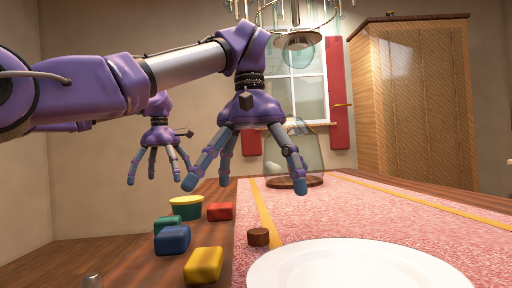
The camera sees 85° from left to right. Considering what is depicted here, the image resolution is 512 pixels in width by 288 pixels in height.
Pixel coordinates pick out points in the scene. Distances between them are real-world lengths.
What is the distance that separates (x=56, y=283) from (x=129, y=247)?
77.9 centimetres

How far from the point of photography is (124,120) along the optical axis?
3.47m

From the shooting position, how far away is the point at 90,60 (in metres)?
0.34

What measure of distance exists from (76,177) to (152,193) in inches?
36.90

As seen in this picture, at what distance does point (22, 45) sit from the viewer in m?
3.14

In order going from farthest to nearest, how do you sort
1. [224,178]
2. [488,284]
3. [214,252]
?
[224,178] → [214,252] → [488,284]

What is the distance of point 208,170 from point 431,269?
3.28m

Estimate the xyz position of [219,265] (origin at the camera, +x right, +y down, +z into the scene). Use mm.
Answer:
(-56, 186, 429)

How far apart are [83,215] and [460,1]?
18.370ft

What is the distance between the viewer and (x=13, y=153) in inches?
114.47

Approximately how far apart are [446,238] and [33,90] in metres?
0.65

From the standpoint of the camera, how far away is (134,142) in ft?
11.40

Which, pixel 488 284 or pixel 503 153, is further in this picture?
pixel 503 153

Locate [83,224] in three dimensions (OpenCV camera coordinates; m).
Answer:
(-2.114, 0.987, 3.430)

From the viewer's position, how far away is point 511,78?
3.71m

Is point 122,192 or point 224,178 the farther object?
point 122,192

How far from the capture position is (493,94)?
12.317 feet

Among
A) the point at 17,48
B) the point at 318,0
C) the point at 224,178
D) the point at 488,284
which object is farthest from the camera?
the point at 318,0

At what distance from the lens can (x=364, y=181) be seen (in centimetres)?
122.7

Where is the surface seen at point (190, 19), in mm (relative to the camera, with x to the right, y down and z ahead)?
(-827, -1571, 3532)

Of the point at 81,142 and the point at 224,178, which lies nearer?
the point at 224,178

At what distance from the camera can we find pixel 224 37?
0.49m

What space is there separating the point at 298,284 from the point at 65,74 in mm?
381
